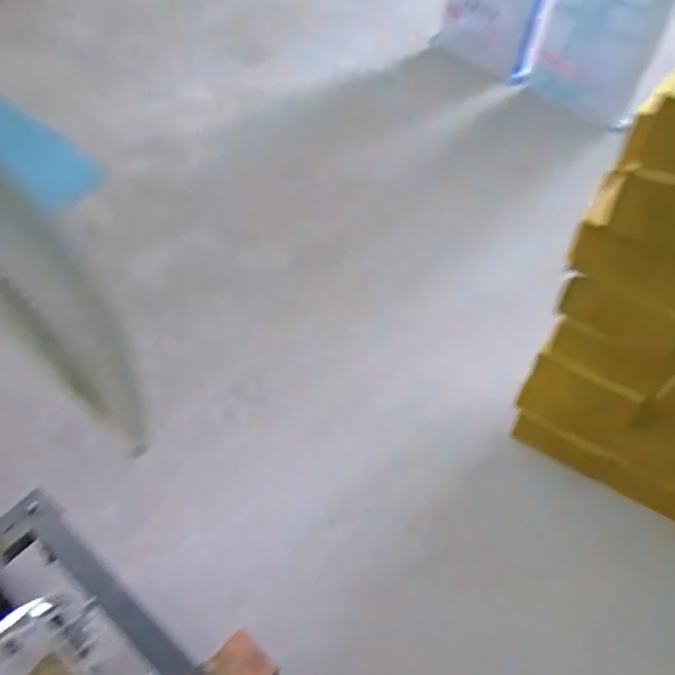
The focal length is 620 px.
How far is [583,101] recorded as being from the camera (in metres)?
2.29

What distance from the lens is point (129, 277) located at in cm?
185.9

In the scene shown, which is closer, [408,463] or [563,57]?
[408,463]

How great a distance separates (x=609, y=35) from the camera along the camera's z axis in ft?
7.05

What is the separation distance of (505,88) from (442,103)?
0.29 meters

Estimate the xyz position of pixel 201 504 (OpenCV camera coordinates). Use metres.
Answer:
(-0.322, 0.395, 1.446)

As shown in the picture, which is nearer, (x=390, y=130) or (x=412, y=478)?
(x=412, y=478)

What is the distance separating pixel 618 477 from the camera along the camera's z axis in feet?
4.56

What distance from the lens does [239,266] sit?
220.5 centimetres

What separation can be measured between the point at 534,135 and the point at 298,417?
4.922ft

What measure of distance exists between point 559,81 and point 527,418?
1.44m

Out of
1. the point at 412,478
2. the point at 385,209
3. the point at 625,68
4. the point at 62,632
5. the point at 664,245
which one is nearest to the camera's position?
the point at 62,632

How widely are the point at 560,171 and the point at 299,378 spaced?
1331 mm

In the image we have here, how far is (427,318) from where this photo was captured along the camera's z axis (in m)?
2.46

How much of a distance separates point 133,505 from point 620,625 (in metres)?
1.14

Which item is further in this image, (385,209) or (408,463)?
(385,209)

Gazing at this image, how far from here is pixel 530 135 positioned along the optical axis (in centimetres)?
244.8

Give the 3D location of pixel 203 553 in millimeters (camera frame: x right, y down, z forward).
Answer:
(-298, 480, 1351)

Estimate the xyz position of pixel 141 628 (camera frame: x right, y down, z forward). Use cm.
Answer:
(-35.1, 52.1, 108.0)

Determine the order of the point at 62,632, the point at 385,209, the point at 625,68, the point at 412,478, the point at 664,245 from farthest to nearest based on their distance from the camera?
the point at 385,209, the point at 625,68, the point at 412,478, the point at 664,245, the point at 62,632

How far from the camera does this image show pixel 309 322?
2214 millimetres

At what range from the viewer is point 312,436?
1.63m

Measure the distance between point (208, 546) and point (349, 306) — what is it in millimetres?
1237
